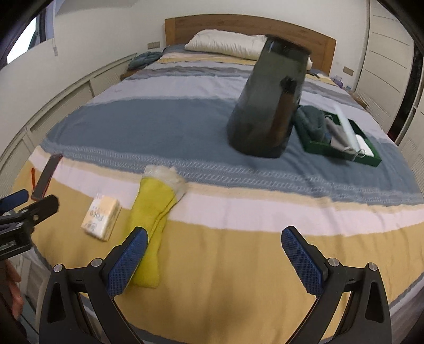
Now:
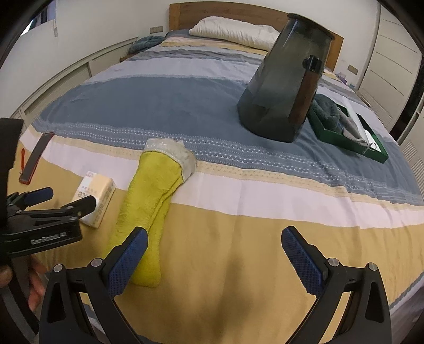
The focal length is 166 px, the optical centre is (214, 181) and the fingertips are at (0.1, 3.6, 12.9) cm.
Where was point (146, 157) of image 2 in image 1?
[145, 182]
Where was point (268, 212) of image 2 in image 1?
[250, 226]
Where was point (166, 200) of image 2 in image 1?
[163, 217]
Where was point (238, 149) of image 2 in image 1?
[225, 170]
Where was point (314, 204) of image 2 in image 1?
[296, 216]
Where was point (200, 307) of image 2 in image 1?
[192, 307]
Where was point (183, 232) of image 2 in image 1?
[177, 243]
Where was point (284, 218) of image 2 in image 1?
[264, 230]
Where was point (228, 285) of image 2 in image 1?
[215, 289]
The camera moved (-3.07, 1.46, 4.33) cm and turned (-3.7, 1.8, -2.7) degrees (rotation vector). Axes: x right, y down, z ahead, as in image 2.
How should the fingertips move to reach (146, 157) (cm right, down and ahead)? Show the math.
Same point in image 1: (145, 182)
Lens distortion: too large to triangulate
Depth: about 21.4 cm
Right of the camera: about -9.4 cm
Down from the camera: about -3.4 cm
Offset = (right, down, depth) - fingertips = (-9.4, -3.4, 21.4) - (0.1, 3.6, 12.9) = (-9.5, -7.0, 8.5) cm
Between the fingers? no
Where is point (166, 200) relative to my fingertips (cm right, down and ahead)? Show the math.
Same point in image 1: (163, 217)
Lens distortion: too large to triangulate
Depth: about 22.1 cm
Right of the camera: about -6.6 cm
Down from the camera: about 2.6 cm
Offset = (right, down, depth) - fingertips = (-6.6, 2.6, 22.1) - (0.1, 3.6, 12.9) = (-6.7, -1.0, 9.2) cm
Between the fingers? no
